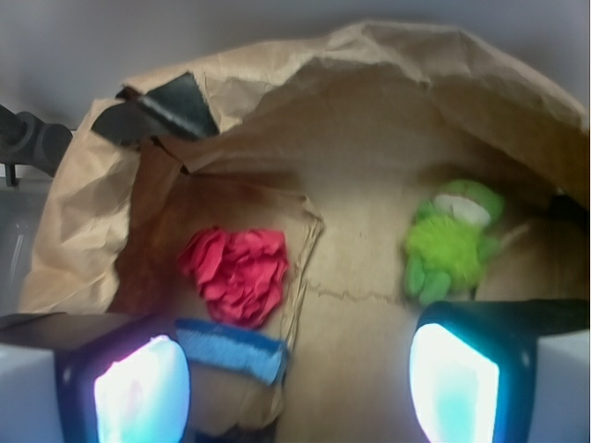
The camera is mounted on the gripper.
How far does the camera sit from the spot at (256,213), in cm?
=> 19.9 centimetres
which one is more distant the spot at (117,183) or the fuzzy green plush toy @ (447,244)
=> The fuzzy green plush toy @ (447,244)
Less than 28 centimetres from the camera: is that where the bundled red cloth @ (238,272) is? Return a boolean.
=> True
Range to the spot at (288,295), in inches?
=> 7.3 inches
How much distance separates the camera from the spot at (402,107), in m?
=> 0.146 metres
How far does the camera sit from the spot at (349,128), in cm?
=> 16.9 centimetres
